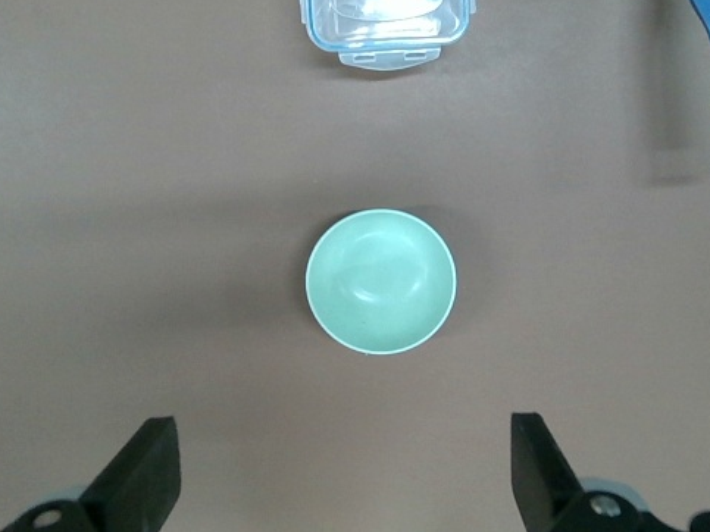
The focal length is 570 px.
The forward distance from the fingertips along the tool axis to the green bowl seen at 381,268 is 38 centimetres.
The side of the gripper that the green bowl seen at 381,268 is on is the right.
